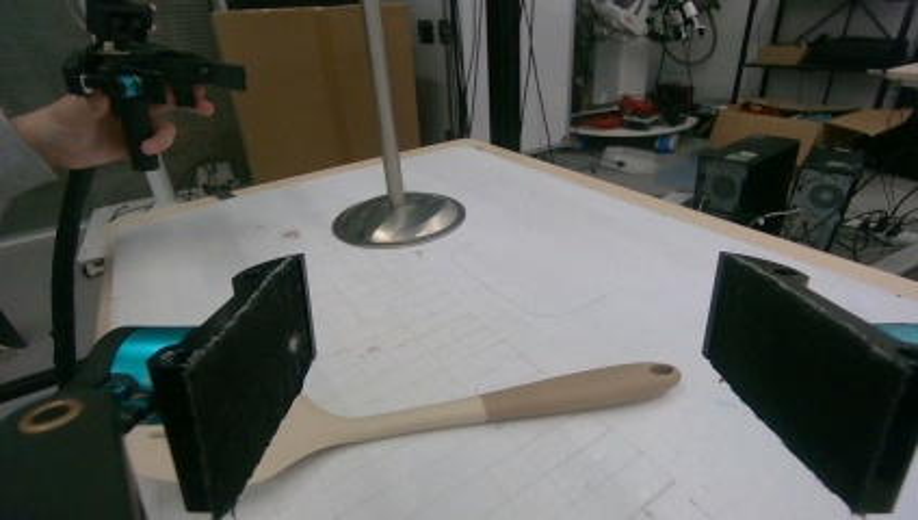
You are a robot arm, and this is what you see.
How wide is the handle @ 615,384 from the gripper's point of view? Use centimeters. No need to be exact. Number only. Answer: 2
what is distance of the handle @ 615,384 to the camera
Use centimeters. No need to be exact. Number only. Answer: 26
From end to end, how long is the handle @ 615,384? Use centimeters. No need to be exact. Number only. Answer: 11
